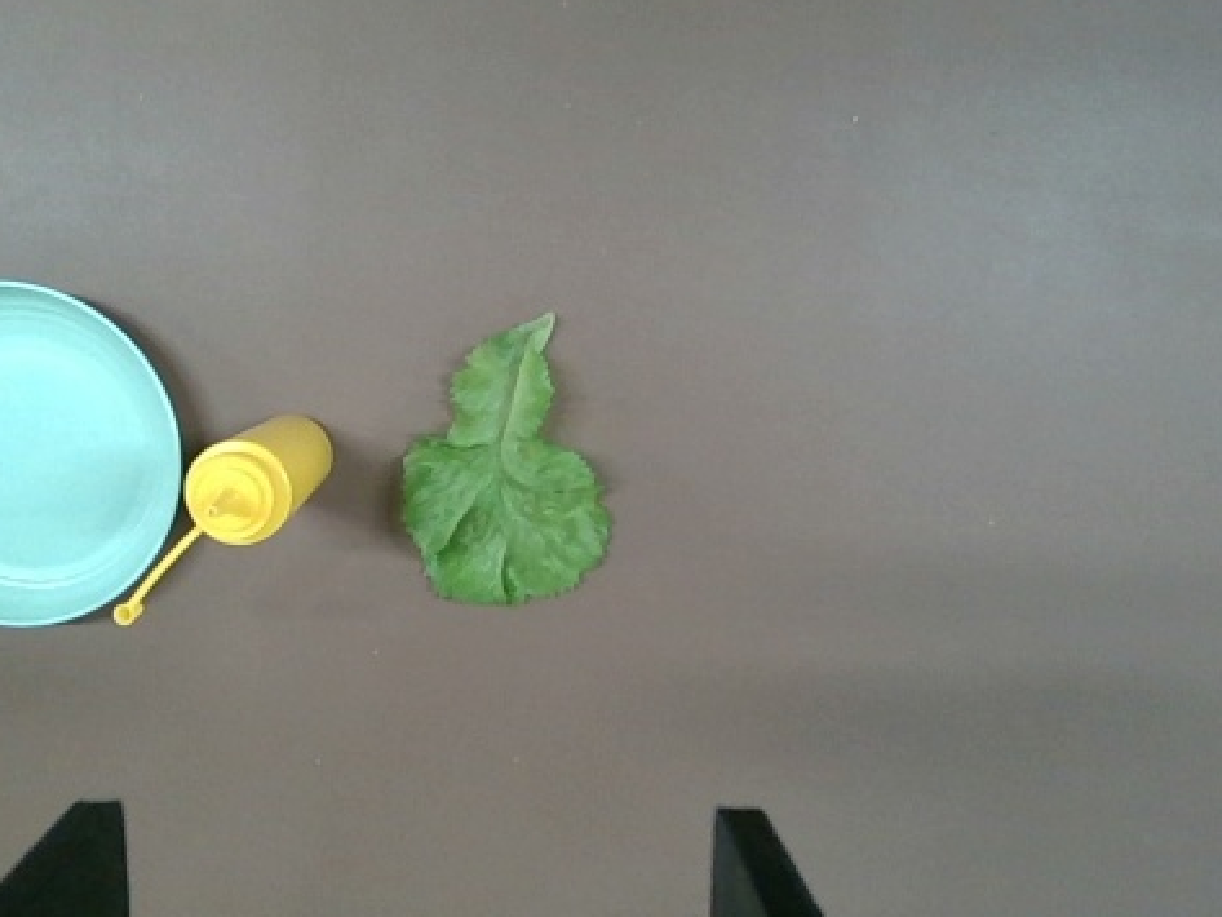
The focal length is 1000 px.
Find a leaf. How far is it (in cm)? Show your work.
Pixel: (502, 507)
Endpoints: (465, 366), (529, 598)
Span in pixels = √((529 − 465)² + (598 − 366)²) = 241 px
Physical span ≈ 14.0 cm
Depth = focal length × physical span / span in pixels = 1000 × 14.0 / 241 = 58.1 cm
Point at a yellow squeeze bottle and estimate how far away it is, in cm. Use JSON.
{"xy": [257, 476], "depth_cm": 43.4}
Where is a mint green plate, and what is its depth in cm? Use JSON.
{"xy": [9, 461], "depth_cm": 58.4}
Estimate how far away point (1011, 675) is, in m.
0.597
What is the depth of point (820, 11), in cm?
54.2
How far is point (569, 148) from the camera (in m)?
0.556
